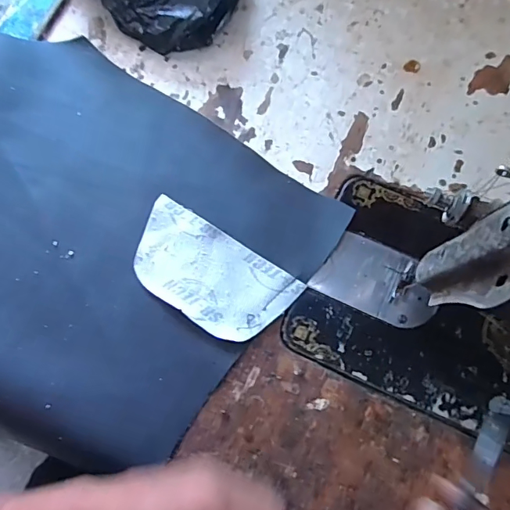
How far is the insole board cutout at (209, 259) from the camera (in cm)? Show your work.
Edge pixels: (145, 224), (283, 312)
Actual size ≈ 14.9 cm
Size in the image = √((283 - 145)² + (312 - 224)²) = 164 px
Focal length ≈ 450 px
Depth = focal length × actual size / size in the image = 450 × 14.9 / 164 = 40.9 cm
